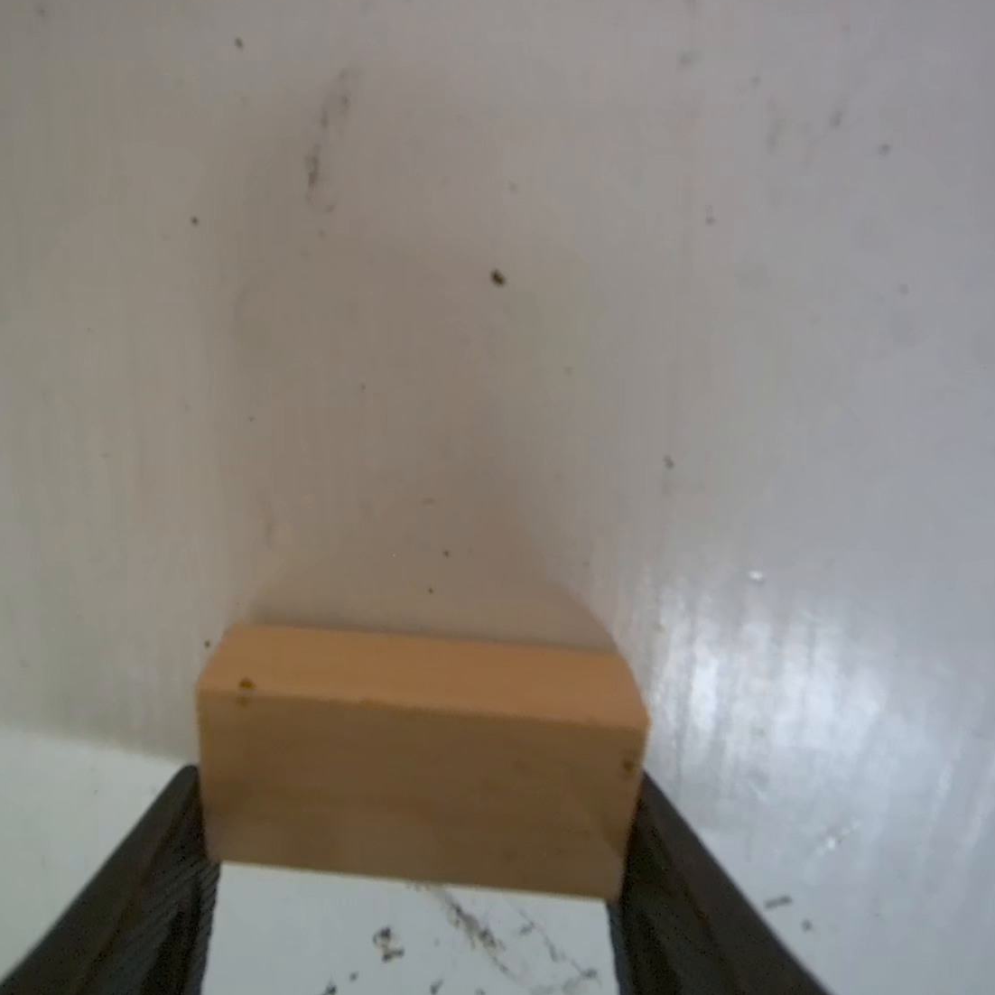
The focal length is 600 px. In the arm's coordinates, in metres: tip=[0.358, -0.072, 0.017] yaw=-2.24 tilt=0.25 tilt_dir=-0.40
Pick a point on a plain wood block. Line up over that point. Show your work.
Plain wood block: pixel (431, 760)
Going straight down, the gripper lands at: (414, 796)
Offset right in the image ≈ 0.003 m
Offset up in the image ≈ 0.015 m
Image right, in the arm's axes = (cos(yaw), sin(yaw)) = (cos(-2.24), sin(-2.24)) = (-0.620, -0.784)
Image up, in the arm's axes = (-sin(yaw), cos(yaw)) = (0.784, -0.620)
Move = offset right × image right + offset up × image up = 0.003 × (-0.620, -0.784) + 0.015 × (0.784, -0.620) = (0.010, -0.012) m
Target = tip + move = (0.358, -0.072) + (0.010, -0.012) = (0.368, -0.084) m
Length of the move = √(0.010² + (-0.012)²) = 0.016 m
Lined up before the move (within 0.02 m)? 0.016 < 0.02, so yes
